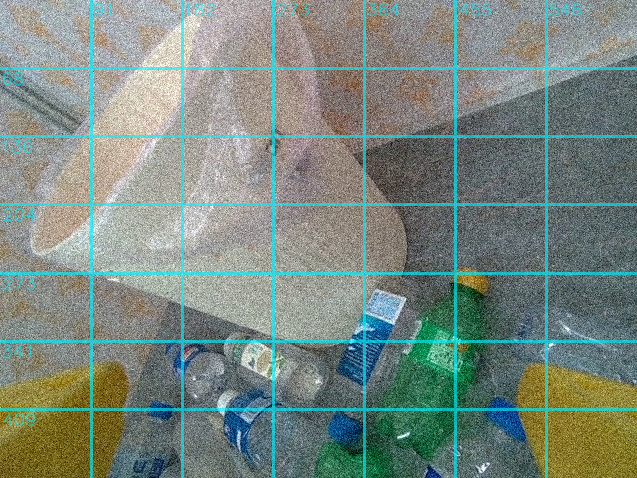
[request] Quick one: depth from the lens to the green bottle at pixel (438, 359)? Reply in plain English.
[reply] About 311 mm from the camera.
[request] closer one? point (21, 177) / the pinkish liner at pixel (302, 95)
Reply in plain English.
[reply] The pinkish liner at pixel (302, 95), I think.
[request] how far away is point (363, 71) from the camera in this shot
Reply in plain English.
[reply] The camera is 528 mm from point (363, 71).
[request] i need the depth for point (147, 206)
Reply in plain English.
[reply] It's 236 mm away.
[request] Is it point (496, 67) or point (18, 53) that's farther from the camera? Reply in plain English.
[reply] point (18, 53)
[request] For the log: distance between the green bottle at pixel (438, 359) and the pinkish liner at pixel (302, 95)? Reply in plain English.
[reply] About 234 mm, straight-line.
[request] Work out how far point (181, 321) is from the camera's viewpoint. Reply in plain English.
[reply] Around 688 mm.
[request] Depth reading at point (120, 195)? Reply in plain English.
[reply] Maybe 227 mm.
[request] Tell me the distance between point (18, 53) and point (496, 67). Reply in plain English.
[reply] I get 723 mm.
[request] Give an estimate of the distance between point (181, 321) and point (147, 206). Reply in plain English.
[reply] Best guess: 503 mm.
